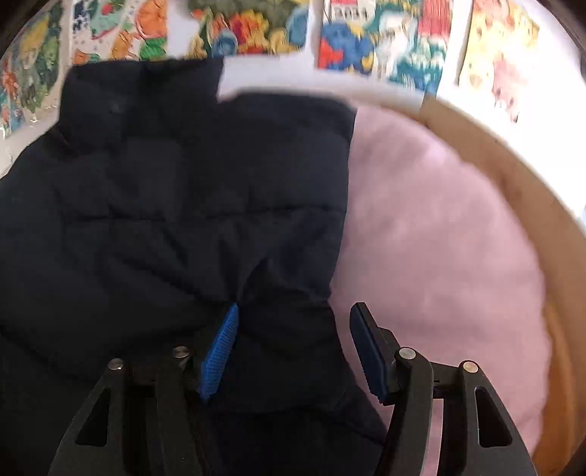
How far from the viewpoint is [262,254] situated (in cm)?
12.6

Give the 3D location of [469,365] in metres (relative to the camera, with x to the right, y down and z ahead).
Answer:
(0.062, 0.044, 0.055)

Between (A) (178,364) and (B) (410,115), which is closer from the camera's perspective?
(A) (178,364)

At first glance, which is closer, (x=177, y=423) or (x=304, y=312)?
(x=177, y=423)

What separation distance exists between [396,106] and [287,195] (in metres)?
0.39

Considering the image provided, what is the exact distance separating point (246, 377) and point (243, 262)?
0.06 m

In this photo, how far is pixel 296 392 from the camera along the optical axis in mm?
98

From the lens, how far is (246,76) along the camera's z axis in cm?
34.0

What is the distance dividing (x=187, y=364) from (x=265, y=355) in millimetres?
54

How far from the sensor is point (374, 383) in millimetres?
67

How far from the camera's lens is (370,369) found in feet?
0.25

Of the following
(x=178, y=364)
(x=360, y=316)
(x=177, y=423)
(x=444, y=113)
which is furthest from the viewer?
(x=444, y=113)

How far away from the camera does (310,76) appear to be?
346 millimetres

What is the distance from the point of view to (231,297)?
0.392 feet

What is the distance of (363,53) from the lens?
1.019 feet

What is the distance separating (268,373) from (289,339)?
0.071ft

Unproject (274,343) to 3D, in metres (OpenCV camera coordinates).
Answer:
(-0.009, 0.055, 0.113)

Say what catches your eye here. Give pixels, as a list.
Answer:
- pink blanket (443,238)
- jacket (158,219)
